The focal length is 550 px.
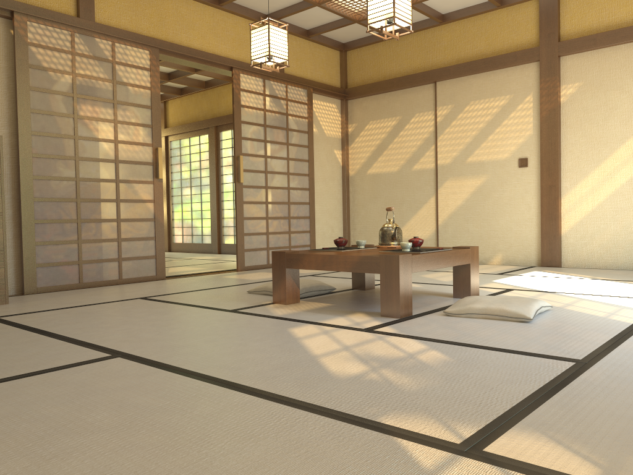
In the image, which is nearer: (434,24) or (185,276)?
(185,276)

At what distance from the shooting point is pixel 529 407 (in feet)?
5.15

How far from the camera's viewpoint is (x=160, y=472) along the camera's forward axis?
1208 mm

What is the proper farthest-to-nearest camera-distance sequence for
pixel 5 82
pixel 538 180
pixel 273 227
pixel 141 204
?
pixel 273 227 → pixel 538 180 → pixel 141 204 → pixel 5 82

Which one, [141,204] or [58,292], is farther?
[141,204]

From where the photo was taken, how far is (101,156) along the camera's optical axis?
4.92 metres

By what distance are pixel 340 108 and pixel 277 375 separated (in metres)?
6.16

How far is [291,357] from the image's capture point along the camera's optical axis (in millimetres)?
2210

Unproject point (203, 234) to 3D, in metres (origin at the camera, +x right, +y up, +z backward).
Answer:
(-2.05, 0.06, -9.96)

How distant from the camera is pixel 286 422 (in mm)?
1497

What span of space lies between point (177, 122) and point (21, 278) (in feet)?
20.8

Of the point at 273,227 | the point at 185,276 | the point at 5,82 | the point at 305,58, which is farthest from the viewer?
the point at 305,58

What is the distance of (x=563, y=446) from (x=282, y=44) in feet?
12.6

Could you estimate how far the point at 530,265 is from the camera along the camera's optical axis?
6.09 metres

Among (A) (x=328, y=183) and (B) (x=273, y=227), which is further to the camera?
(A) (x=328, y=183)

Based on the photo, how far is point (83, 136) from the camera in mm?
4793

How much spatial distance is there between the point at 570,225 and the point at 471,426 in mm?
4943

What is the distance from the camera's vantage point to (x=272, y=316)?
10.3 ft

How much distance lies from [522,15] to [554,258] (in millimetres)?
2695

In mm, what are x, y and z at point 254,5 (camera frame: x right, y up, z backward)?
(-701, 2621, -6190)

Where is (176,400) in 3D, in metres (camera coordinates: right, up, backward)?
(-0.43, -0.50, -1.70)

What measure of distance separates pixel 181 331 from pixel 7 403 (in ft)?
3.67

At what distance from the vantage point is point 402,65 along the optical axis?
706cm
